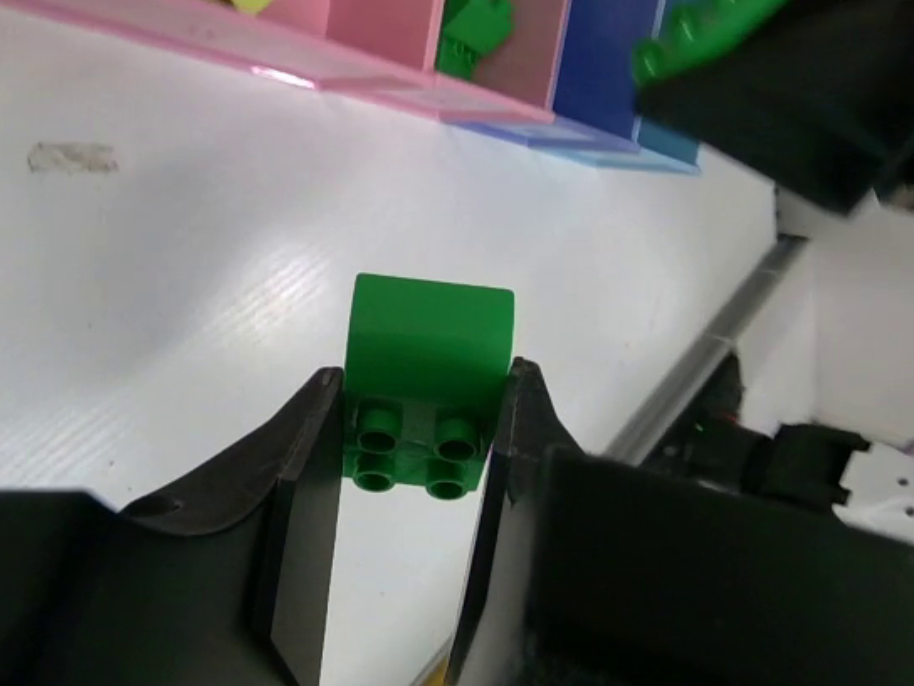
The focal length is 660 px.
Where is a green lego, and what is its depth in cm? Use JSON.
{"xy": [427, 364], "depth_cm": 13.2}
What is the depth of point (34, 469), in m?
0.252
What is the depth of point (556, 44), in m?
0.290
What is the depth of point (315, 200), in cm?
30.8
